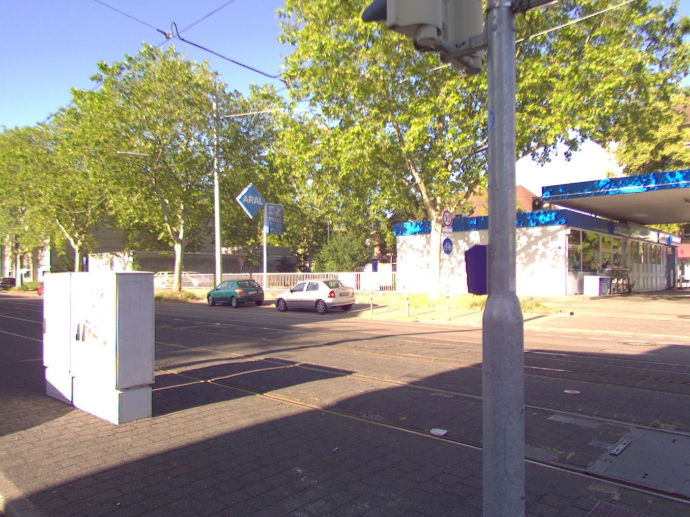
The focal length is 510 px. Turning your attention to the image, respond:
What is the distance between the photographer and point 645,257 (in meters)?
32.7

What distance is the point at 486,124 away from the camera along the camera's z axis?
189 cm

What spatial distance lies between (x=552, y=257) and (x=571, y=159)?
4537 mm

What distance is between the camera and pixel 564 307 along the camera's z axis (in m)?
19.2

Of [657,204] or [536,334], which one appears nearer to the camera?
[536,334]

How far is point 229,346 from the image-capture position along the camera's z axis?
10036 mm

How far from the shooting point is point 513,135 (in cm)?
188

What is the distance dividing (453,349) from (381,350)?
1303 mm

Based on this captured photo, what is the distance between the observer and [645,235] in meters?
32.4

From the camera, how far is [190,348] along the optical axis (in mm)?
9812

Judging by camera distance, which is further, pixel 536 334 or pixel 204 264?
pixel 204 264

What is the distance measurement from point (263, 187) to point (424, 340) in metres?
24.3

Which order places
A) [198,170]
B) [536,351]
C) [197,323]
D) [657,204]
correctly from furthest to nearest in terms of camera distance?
[198,170] → [657,204] → [197,323] → [536,351]

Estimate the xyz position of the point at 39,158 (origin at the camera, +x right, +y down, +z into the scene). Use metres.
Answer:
(-23.92, -7.58, 41.16)

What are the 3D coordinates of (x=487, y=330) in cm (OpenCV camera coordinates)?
(405, 198, 1420)

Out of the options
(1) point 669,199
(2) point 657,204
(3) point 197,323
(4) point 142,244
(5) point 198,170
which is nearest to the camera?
(3) point 197,323

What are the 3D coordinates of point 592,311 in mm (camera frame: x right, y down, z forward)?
(8875, 1861, 17818)

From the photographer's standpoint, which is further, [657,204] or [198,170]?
[198,170]

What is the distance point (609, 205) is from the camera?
2442cm

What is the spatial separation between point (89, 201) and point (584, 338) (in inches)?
1527

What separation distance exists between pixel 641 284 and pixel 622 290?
8.52 m

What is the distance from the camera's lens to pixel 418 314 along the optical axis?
19.6 m

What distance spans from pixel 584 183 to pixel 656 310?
6.59 metres
